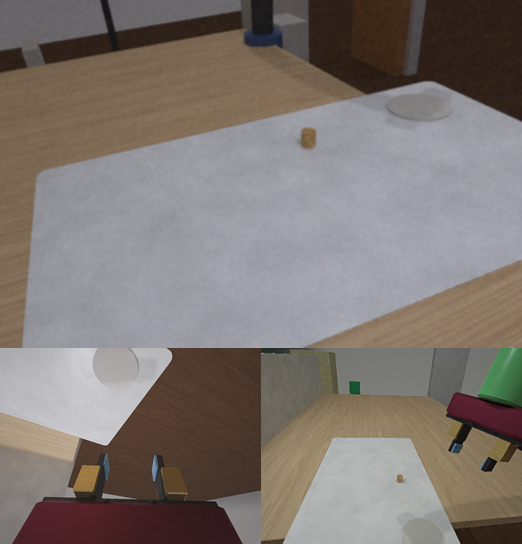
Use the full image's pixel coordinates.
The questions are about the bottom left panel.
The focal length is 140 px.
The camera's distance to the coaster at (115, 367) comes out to 28.1 cm.
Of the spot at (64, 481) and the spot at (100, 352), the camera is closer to the spot at (100, 352).
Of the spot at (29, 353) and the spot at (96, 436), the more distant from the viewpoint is the spot at (96, 436).
